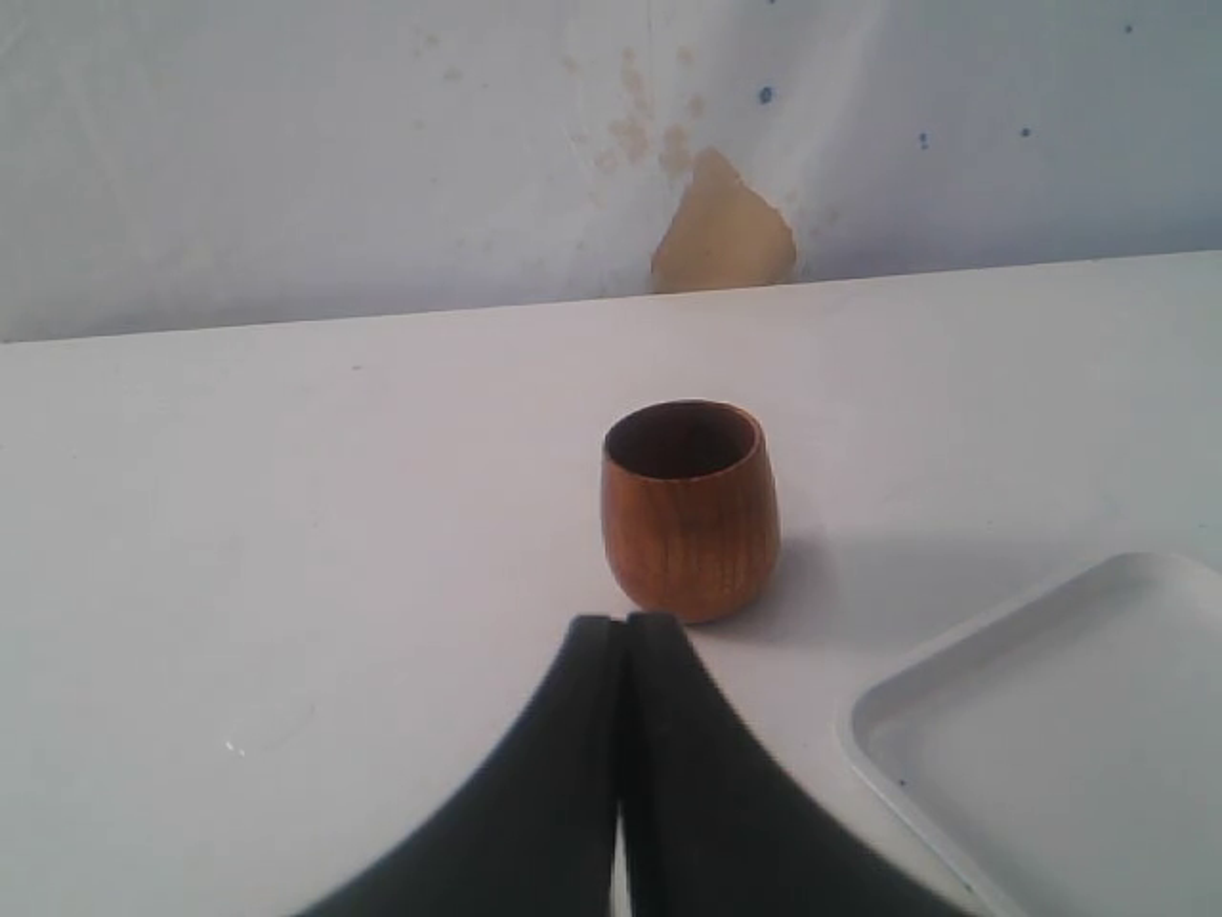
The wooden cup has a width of 7.2 cm.
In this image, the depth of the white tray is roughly 32.4 cm.
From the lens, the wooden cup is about 35.7 cm away.
